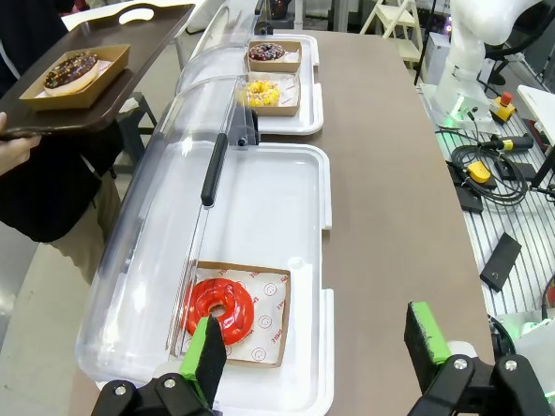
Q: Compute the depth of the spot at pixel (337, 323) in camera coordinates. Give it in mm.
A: about 431 millimetres
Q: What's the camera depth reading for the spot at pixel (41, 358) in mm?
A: about 1174 millimetres
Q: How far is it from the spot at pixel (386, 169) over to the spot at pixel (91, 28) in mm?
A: about 654 millimetres
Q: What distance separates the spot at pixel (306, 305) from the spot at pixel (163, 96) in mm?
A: about 2283 millimetres
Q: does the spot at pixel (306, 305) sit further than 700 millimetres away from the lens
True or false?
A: false
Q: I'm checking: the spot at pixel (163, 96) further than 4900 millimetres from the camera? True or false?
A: false
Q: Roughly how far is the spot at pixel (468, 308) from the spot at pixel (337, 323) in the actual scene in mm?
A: about 203 millimetres
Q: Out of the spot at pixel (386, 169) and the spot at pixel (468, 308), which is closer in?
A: the spot at pixel (468, 308)
